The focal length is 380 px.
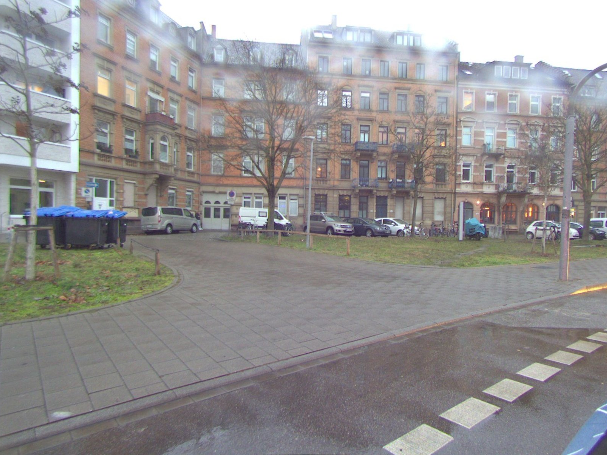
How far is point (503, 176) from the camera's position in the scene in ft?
132

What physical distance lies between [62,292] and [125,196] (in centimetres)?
2455

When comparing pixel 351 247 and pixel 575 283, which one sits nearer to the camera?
pixel 575 283

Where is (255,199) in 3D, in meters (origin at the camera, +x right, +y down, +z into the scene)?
(-4.79, -2.75, 37.72)

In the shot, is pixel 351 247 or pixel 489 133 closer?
pixel 351 247

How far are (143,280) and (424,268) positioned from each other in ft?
24.3

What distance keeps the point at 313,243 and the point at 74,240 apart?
33.9 feet

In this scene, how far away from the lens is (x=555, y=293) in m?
8.38

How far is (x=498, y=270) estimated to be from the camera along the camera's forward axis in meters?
10.7

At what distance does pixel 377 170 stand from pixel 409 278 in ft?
101

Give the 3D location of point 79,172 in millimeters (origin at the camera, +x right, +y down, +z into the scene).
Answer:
(-14750, -3500, 24889)

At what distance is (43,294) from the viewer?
642 centimetres

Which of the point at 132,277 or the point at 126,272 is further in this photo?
the point at 126,272

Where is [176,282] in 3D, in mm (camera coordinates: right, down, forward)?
(-2643, 1109, 7918)

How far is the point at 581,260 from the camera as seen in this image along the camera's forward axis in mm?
13961

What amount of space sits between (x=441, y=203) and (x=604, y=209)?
63.1ft

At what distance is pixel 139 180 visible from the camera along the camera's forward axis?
29.7m

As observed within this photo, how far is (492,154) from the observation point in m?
40.1

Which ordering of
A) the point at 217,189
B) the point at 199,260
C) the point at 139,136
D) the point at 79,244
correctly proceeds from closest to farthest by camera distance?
the point at 199,260
the point at 79,244
the point at 139,136
the point at 217,189

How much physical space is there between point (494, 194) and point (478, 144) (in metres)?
5.36

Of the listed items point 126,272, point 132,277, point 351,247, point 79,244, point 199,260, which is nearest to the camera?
point 132,277

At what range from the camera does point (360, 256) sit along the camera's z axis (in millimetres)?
13271

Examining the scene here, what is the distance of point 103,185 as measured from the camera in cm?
2679
